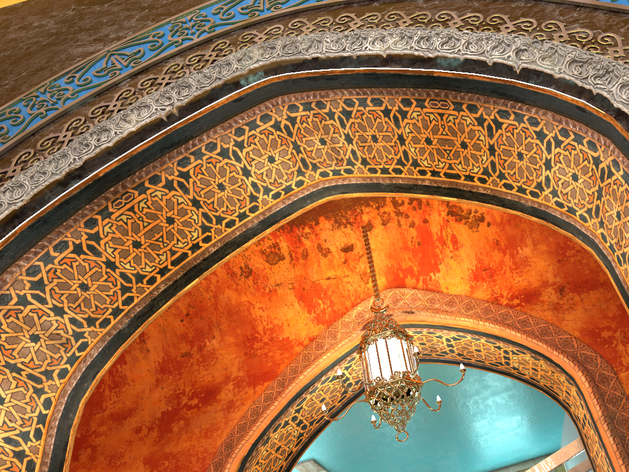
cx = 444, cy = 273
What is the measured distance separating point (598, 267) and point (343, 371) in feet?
10.2

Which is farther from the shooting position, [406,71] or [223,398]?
[223,398]

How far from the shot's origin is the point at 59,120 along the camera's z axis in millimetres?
3379

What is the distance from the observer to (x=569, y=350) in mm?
5327

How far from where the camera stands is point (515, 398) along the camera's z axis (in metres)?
8.85

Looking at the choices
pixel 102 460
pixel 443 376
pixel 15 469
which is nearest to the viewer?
pixel 15 469

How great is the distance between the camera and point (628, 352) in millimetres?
5233

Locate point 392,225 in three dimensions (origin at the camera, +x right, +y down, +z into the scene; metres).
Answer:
(-0.54, -0.53, 5.77)

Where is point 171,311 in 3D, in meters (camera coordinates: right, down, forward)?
(-3.00, 0.42, 5.84)

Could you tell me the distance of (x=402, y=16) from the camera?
11.2 ft

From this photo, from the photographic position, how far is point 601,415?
484 cm

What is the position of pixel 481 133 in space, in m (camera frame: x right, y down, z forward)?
(0.24, -0.89, 3.30)

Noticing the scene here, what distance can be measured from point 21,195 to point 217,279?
118 inches

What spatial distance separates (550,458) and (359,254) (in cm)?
321

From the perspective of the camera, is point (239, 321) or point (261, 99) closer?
point (261, 99)

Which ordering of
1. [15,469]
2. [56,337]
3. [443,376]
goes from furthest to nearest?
[443,376] > [56,337] > [15,469]

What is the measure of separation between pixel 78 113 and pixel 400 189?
218 centimetres

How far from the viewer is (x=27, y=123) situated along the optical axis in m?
3.39

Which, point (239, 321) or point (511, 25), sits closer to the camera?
point (511, 25)

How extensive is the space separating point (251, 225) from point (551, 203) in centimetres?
222

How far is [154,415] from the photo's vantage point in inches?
223

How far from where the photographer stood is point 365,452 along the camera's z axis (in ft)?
30.1

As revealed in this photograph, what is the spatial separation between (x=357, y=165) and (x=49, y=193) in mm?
1871
